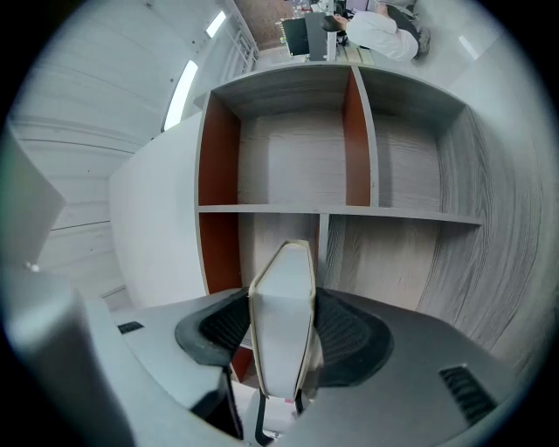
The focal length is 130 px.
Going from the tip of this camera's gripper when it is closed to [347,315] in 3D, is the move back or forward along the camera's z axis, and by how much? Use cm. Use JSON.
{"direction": "back", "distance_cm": 4.8}

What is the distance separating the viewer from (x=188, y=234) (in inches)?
15.50

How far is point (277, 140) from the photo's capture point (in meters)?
0.285

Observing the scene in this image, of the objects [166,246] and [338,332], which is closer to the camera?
[338,332]

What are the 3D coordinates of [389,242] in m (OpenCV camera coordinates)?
(0.249, 0.041, 0.258)

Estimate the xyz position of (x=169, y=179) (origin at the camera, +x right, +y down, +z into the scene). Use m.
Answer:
(-0.428, -0.172, 0.393)

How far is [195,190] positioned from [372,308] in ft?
0.892

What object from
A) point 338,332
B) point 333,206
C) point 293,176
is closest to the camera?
point 338,332

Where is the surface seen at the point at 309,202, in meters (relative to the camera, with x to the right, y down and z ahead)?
(0.061, -0.051, 0.288)

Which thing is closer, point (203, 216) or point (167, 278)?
point (203, 216)

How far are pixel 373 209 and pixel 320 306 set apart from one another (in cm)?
13.3

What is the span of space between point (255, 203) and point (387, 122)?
388 mm

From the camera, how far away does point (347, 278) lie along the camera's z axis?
0.288m

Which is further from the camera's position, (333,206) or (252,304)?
(333,206)

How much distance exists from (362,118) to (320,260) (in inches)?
8.38

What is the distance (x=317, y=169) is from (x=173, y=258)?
604mm

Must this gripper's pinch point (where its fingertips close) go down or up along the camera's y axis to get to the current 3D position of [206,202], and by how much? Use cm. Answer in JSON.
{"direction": "up", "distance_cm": 9.4}

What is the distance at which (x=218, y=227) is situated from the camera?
0.262m

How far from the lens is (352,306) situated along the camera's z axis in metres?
0.062

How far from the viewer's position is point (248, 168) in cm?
31.0

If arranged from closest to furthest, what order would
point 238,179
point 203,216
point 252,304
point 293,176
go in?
point 252,304
point 203,216
point 293,176
point 238,179

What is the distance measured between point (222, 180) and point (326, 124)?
26.9cm

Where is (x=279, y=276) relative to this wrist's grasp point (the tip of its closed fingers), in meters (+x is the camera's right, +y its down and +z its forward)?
(0.005, -0.010, 0.000)

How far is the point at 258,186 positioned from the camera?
1.016 feet

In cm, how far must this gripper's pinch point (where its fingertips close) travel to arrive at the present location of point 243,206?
12.1

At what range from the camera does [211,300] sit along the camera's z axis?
6.8 centimetres

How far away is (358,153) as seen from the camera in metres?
0.181
